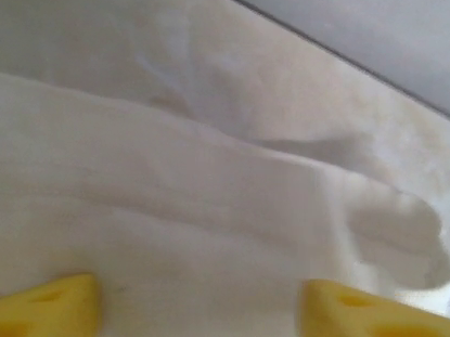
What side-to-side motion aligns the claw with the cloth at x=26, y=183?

The left/right gap between the gripper fingers and the cloth at x=26, y=183 measures 3.9 cm left.

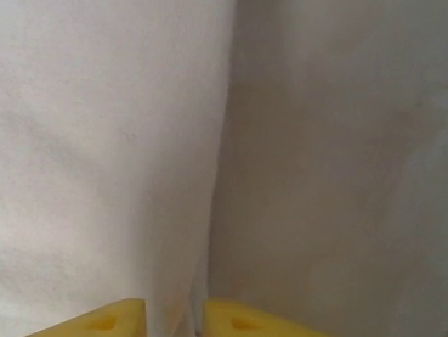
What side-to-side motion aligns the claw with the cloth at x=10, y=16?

The left/right gap between the gripper fingers and the cloth at x=10, y=16 measures 3.8 cm left.

